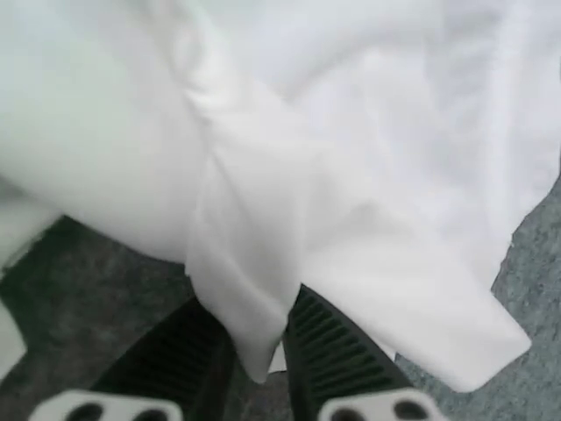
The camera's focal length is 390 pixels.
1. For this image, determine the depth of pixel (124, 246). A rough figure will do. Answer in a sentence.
Its depth is about 4 inches.
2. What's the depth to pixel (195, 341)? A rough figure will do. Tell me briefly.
Maybe 4 inches.
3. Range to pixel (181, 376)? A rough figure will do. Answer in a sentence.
I'd estimate 3 inches.
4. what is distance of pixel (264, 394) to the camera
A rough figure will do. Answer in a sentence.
It's 5 inches away.
